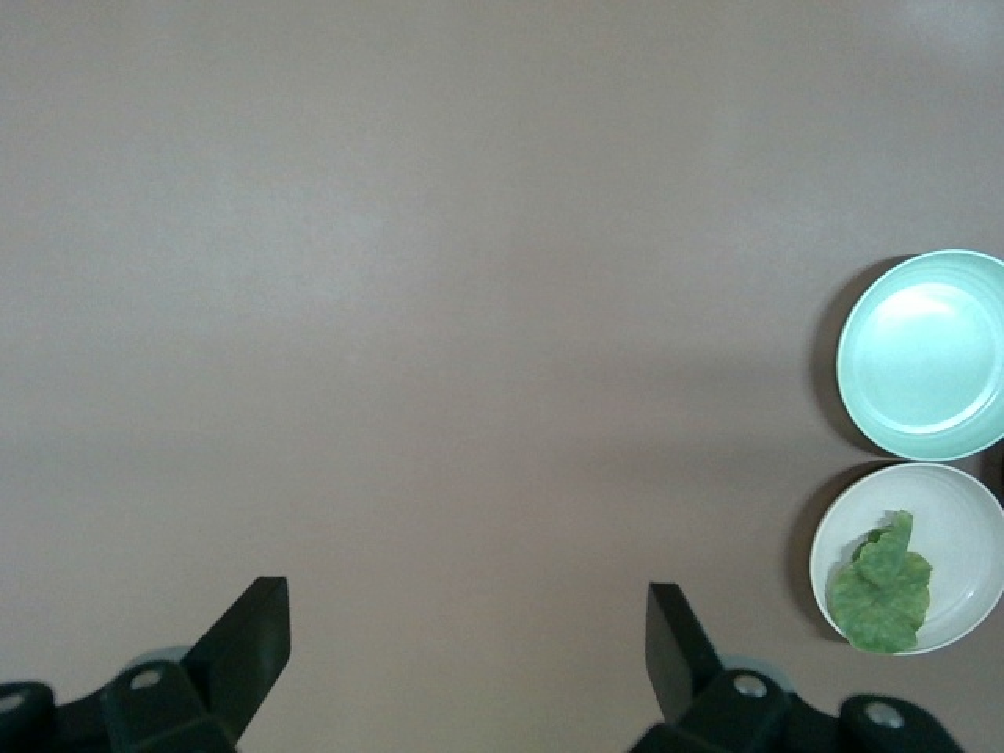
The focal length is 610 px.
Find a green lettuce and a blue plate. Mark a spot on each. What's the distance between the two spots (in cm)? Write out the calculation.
Green lettuce: pixel (880, 596), depth: about 59.6 cm
Blue plate: pixel (921, 338), depth: about 57.5 cm
Offset across the image: about 25.6 cm
Depth offset = 59.6 - 57.5 = 2.1 cm
Straight-line distance = sqrt(offset across the image^2 + depth offset^2) = sqrt(25.6^2 + 2.1^2) = 25.7 cm
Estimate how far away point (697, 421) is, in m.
0.591
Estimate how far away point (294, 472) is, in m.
0.594
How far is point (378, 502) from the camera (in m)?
0.599
